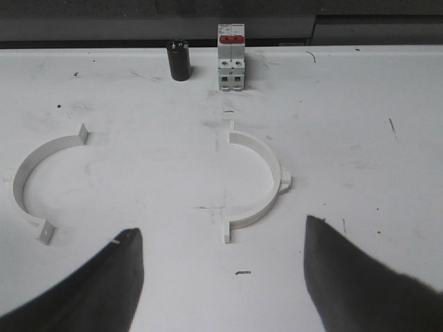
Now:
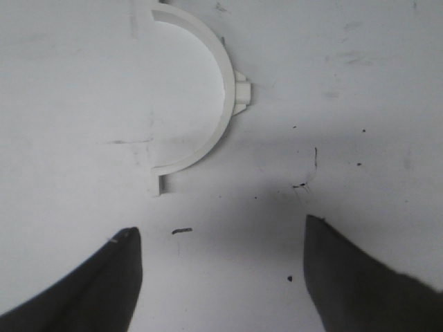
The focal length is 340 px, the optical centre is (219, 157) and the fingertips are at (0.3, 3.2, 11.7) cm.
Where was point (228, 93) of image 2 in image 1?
[276, 181]
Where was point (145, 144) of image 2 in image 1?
[219, 209]
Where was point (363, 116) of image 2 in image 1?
[374, 200]
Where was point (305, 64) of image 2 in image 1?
[327, 166]
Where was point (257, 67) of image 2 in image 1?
[295, 167]
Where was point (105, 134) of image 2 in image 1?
[193, 202]
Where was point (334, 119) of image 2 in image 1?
[353, 200]
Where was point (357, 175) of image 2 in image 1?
[379, 240]
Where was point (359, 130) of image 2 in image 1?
[374, 208]
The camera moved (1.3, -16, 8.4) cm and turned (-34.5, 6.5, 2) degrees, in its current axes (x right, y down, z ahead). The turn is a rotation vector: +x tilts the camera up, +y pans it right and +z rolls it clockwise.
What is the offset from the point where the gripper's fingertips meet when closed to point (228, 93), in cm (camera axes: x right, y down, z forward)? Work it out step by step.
Match in image 1: (276, 181)
Lens distortion: small
Corrected for the turn = (276, 181) rotated by (34.5, -6.5, -2) degrees = (238, -44)
Parallax in y = -44 - 93 = -137 px
Pixels from centre = -44 - 157 = -201 px
Depth = (focal length * move down - pixels from centre * move ahead) / parallax = (340 * (-16) - (-201) * 8.4) / (-137) = (-5440 - (-1688.4)) / (-137) = -3751.6 / (-137) = 27.4 cm
Right of the camera = (x - centre x) * depth / focal length = (228 - 219) * 27.4 / 340 = 0.7 cm
Down from the camera = (y - centre y) * depth / focal length = (93 - 157) * 27.4 / 340 = -5.2 cm
From the fingertips = (right, down, depth) - fingertips = (0.7, -5.2, 27.4) - (0.3, 3.2, 11.7) = (0.4, -8.4, 15.7) cm
Between the fingers? no
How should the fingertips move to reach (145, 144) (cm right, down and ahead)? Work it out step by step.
Match in image 1: (219, 209)
Lens distortion: small
Corrected for the turn = (219, 209) rotated by (34.5, -6.5, -2) degrees = (175, -7)
Parallax in y = -7 - 144 = -151 px
Pixels from centre = -7 - 157 = -164 px
Depth = (focal length * move down - pixels from centre * move ahead) / parallax = (340 * (-16) - (-164) * 8.4) / (-151) = (-5440 - (-1377.6)) / (-151) = -4062.4 / (-151) = 26.9 cm
Right of the camera = (x - centre x) * depth / focal length = (145 - 219) * 26.9 / 340 = -5.9 cm
Down from the camera = (y - centre y) * depth / focal length = (144 - 157) * 26.9 / 340 = -1.0 cm
From the fingertips = (right, down, depth) - fingertips = (-5.9, -1.0, 26.9) - (0.3, 3.2, 11.7) = (-6.2, -4.2, 15.2) cm
Between the fingers? no
